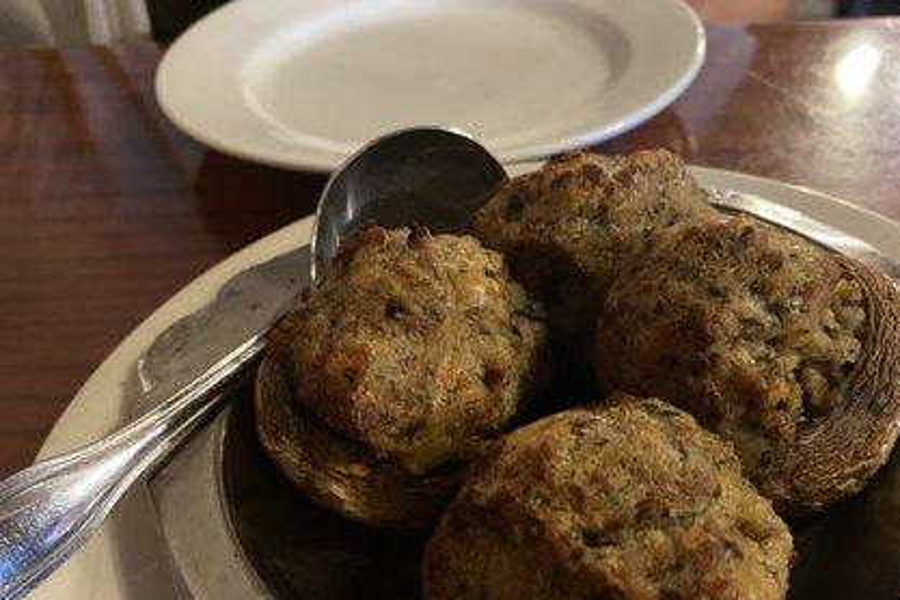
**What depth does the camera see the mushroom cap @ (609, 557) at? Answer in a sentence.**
Its depth is about 24.8 centimeters.

